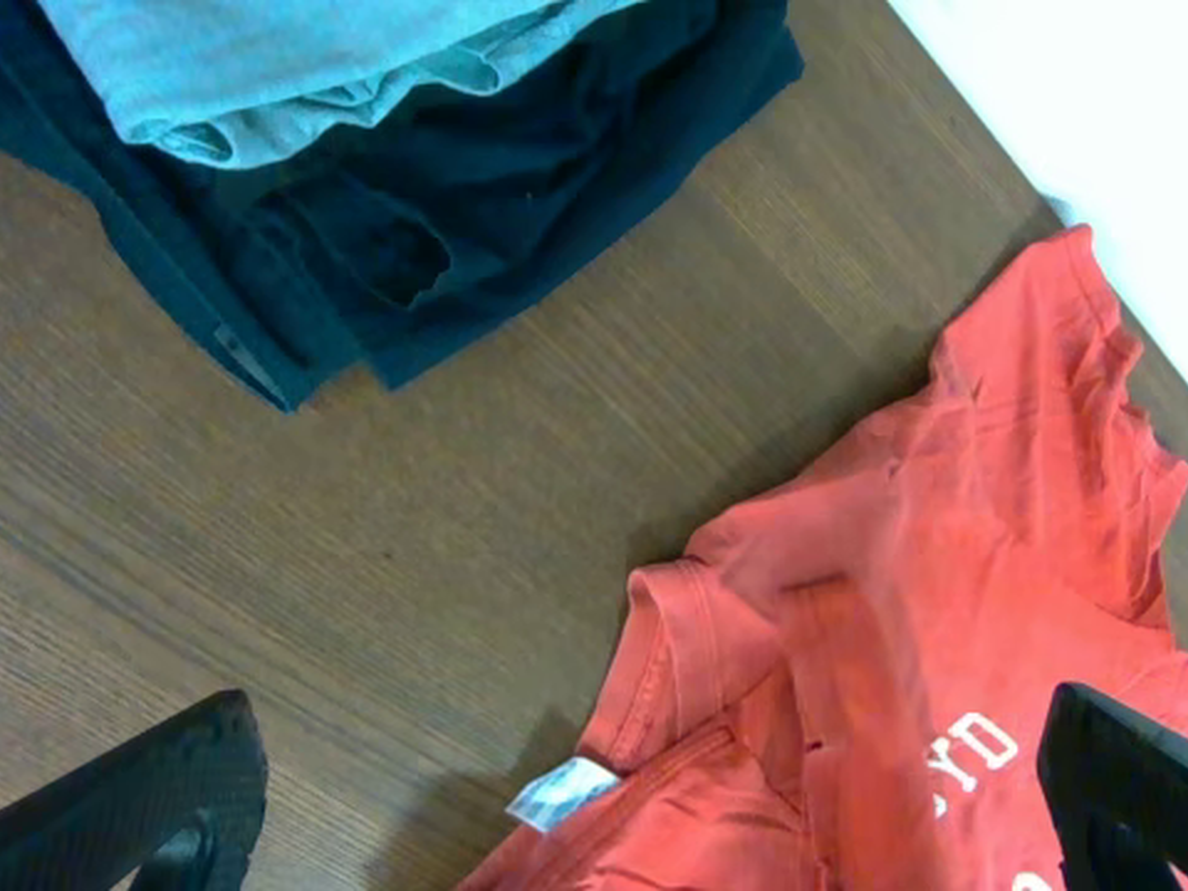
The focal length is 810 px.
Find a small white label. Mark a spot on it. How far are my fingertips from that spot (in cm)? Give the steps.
Where the fingertips would meet: pixel (649, 731), depth ~ 9.5 cm
Small white label: pixel (575, 783), depth ~ 32.0 cm
Forward = object depth - fingertip depth = 32.0 - 9.5 = 22.5 cm
Right of the fingertips ~ -3.2 cm
Down from the fingertips ~ 10.1 cm
Straight-line distance = sqrt(forward**2 + right**2 + down**2) = sqrt(22.5**2 + (-3.2)**2 + 10.1**2) = 24.9 cm
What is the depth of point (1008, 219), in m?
0.421
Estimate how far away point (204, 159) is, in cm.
22.9
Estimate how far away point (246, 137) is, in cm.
22.9
